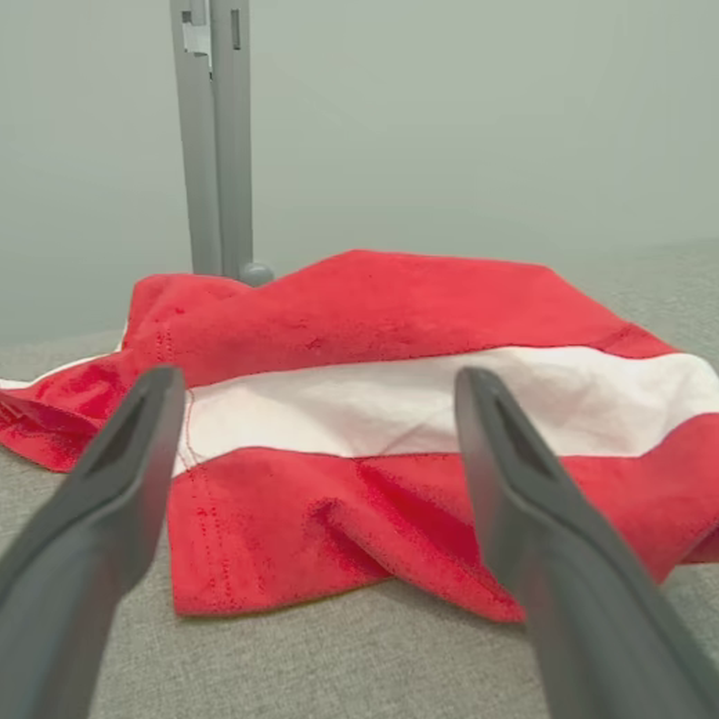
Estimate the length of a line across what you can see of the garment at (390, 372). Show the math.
True span: about 11.4 cm
Edge pixels: (387, 576), (393, 253)
Apparent span = sqrt((393 - 387)^2 + (576 - 253)^2) = 323 px
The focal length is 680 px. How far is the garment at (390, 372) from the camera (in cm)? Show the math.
Distance from the camera = focal length * true span / apparent span = 680 * 11.4 / 323 = 24.0 cm
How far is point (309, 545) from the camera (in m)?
0.22
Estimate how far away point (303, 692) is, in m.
0.20
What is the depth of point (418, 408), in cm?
22.8
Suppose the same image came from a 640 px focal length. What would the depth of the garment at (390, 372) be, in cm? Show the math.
Distance from the camera = focal length * true span / apparent span = 640 * 11.4 / 323 = 22.6 cm
